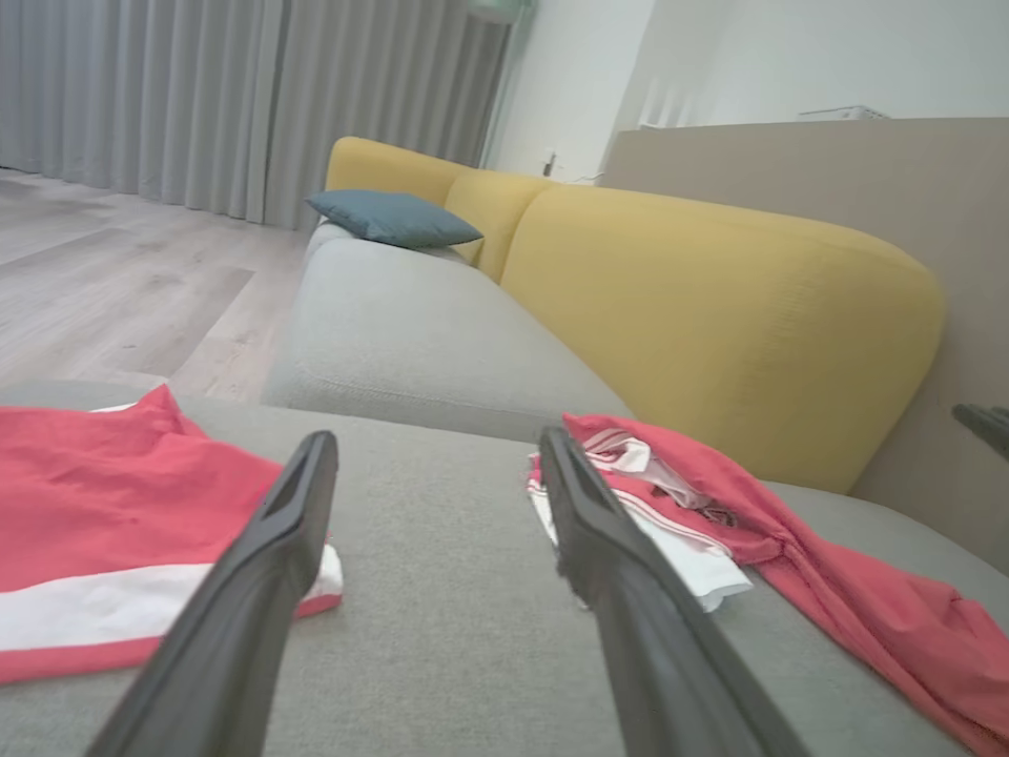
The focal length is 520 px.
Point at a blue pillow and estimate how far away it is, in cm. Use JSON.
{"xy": [385, 217], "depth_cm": 168.1}
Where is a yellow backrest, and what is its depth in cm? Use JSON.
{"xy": [749, 316], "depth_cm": 69.1}
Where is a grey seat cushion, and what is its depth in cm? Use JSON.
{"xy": [413, 348], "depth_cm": 75.4}
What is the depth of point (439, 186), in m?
2.756
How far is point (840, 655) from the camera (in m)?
0.327
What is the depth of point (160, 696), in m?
0.055
